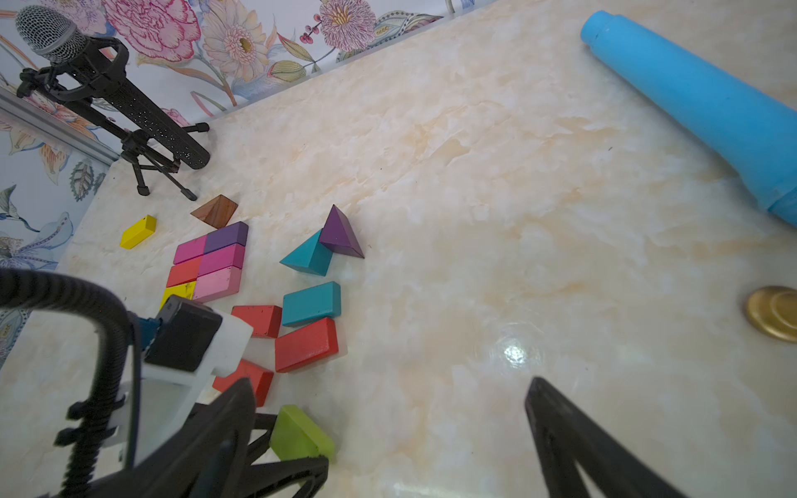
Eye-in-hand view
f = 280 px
**Question:** Could you figure out which of the building blocks and the microphone is farther away?
**Answer:** The microphone.

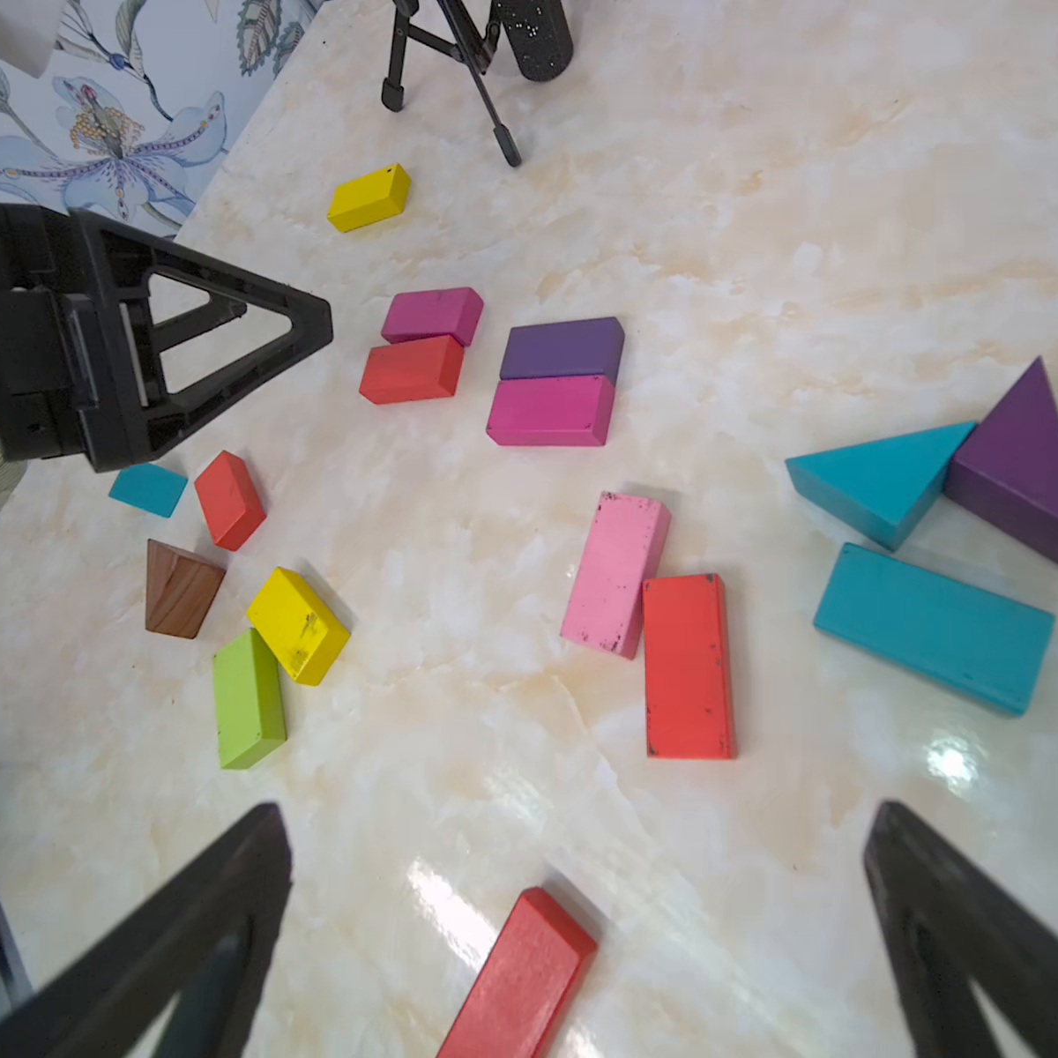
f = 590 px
**Question:** Could you figure out which of the teal brick @ 935,627 and the red brick @ 686,665 is farther away?
**Answer:** The red brick.

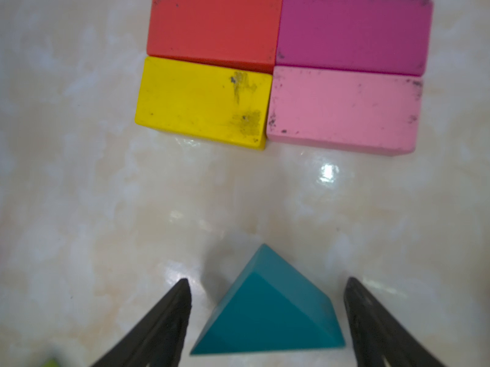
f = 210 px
**Question:** Could you figure out which of the teal triangle and the red-orange brick @ 214,31 is farther away?
**Answer:** The red-orange brick.

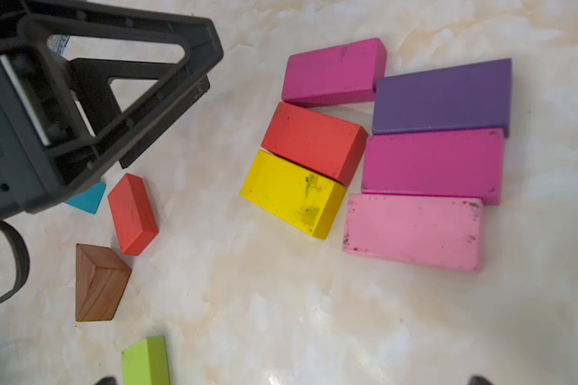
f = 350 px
**Question:** Could you figure out which of the brown wooden triangle and the red rectangular brick @ 315,142 is farther away?
**Answer:** The brown wooden triangle.

